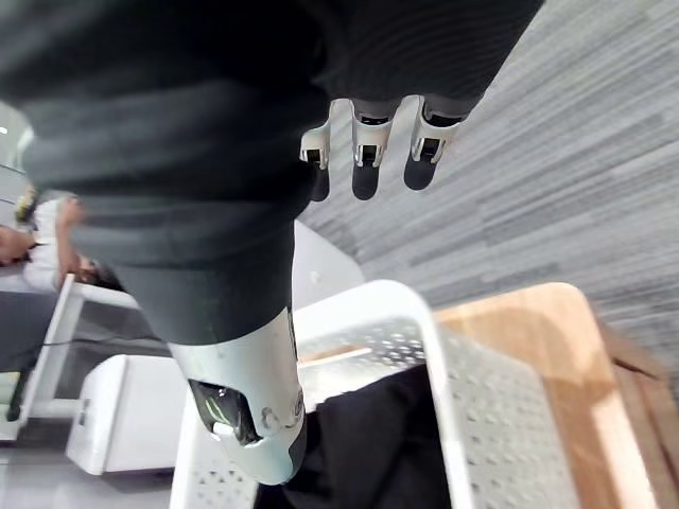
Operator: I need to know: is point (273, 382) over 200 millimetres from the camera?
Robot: No.
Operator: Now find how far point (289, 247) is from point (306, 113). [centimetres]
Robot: 2.8 centimetres.
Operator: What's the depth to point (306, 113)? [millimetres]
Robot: 54 millimetres.
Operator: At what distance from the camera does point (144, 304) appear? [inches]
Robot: 2.6 inches.
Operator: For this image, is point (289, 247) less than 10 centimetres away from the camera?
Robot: Yes.
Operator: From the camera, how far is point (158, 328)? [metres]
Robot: 0.069 metres.
